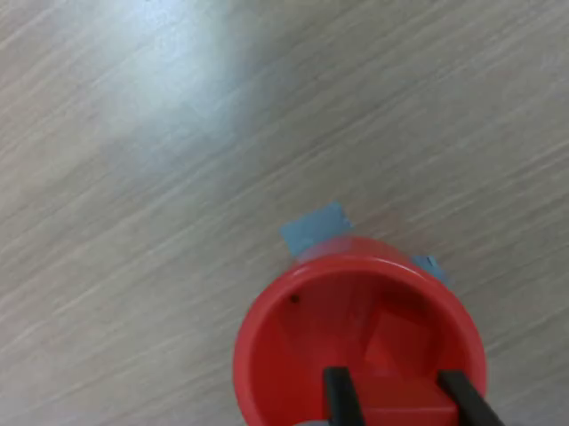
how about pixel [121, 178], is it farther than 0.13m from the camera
yes
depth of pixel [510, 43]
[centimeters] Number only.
25.0
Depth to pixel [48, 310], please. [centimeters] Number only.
29.8
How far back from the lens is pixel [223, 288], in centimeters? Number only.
28.6
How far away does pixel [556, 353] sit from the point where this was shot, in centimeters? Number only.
27.4
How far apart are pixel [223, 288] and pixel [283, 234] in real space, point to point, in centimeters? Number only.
4.3
